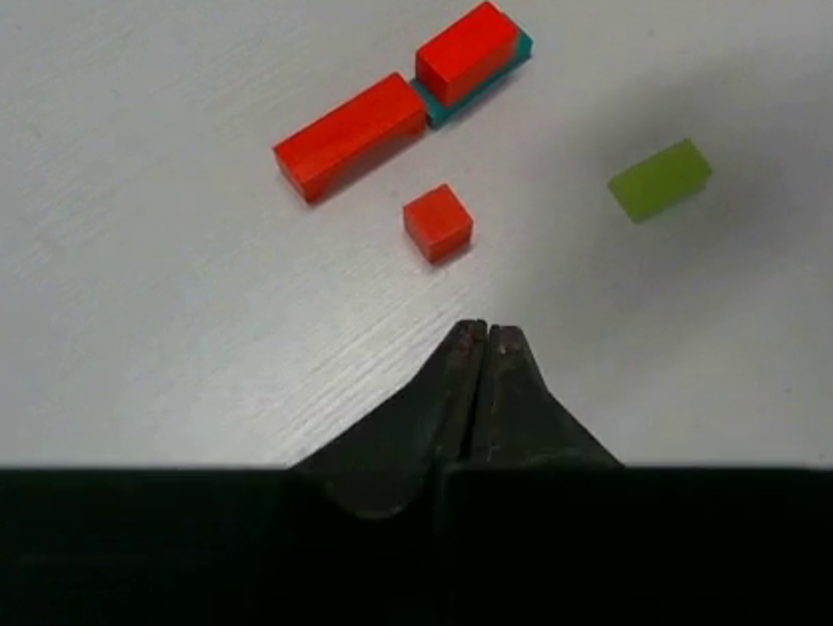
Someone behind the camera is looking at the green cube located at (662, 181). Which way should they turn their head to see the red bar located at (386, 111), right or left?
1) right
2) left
2) left
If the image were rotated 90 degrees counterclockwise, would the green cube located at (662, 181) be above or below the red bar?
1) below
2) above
2) above
